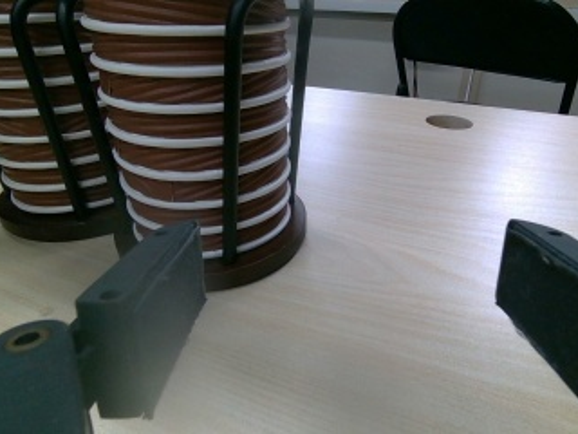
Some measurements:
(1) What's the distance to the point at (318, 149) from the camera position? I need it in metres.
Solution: I'd estimate 0.352 m.
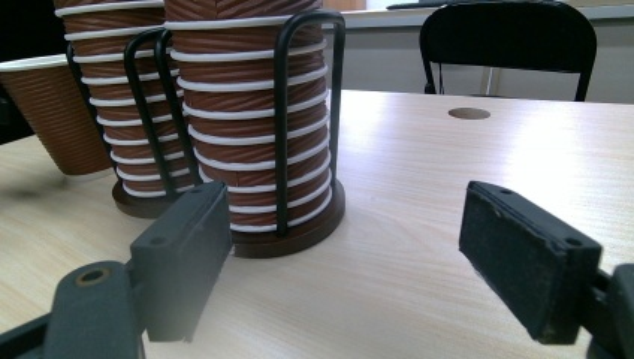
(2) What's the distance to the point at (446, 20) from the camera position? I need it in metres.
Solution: I'd estimate 0.908 m.
